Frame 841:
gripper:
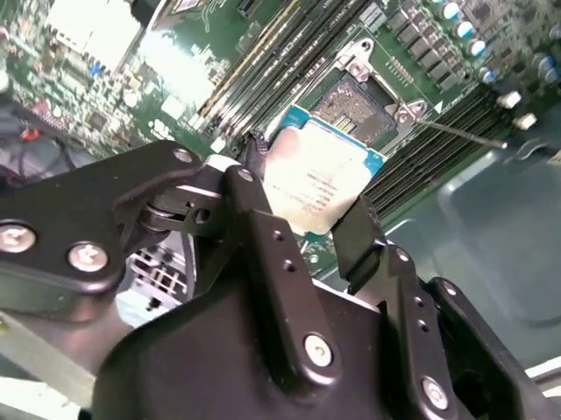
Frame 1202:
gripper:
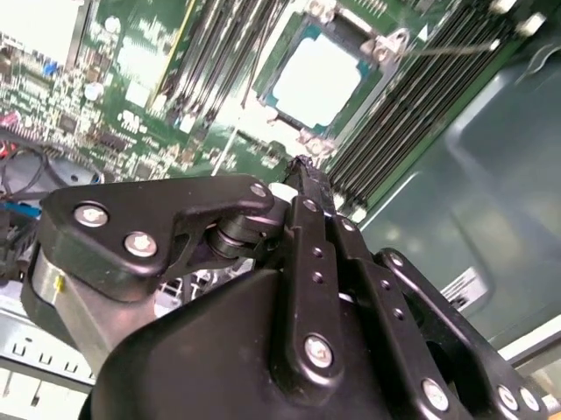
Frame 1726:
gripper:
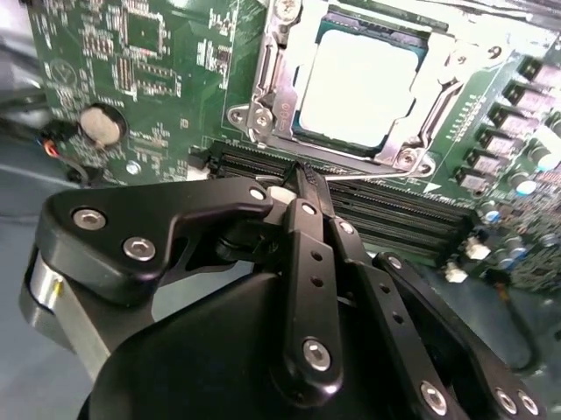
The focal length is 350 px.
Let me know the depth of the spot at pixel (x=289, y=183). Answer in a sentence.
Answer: The range from the camera to the spot at pixel (x=289, y=183) is 15.5 cm.
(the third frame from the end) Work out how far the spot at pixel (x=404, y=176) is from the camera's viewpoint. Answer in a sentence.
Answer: The spot at pixel (x=404, y=176) has a depth from the camera of 26.3 cm.
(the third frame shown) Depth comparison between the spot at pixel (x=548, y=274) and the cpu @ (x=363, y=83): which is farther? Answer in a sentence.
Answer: Between the spot at pixel (x=548, y=274) and the cpu @ (x=363, y=83), the object deeper in the scene is the spot at pixel (x=548, y=274).
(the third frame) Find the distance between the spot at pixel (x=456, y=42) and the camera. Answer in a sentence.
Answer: The estimated depth of the spot at pixel (x=456, y=42) from the camera is 13.0 cm.
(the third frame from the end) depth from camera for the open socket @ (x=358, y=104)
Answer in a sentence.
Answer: The open socket @ (x=358, y=104) appears at a camera distance of 23.3 cm.
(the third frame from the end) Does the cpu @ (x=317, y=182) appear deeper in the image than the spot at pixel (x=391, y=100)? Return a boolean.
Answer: false
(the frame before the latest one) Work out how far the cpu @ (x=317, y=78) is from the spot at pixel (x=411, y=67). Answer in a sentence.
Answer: The Euclidean distance from the cpu @ (x=317, y=78) to the spot at pixel (x=411, y=67) measures 5.8 cm.
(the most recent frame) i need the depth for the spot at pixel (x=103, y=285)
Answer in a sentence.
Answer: The spot at pixel (x=103, y=285) appears at a camera distance of 6.9 cm.
